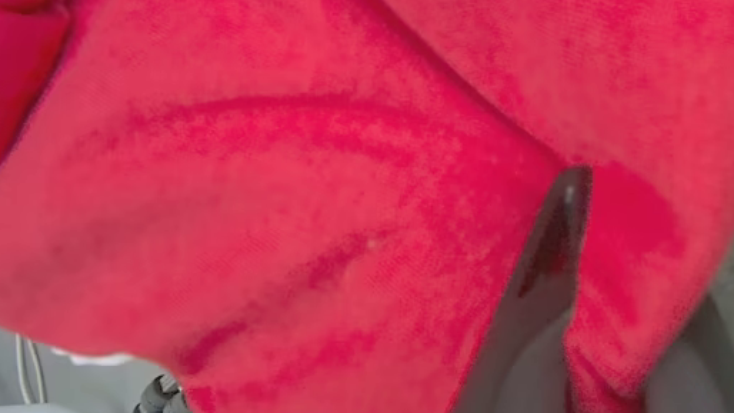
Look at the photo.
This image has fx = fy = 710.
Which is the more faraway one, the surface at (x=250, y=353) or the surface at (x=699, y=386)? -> surface at (x=250, y=353)
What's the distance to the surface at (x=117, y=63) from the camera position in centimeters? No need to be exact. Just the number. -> 14
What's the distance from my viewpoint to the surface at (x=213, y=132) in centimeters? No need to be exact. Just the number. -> 13
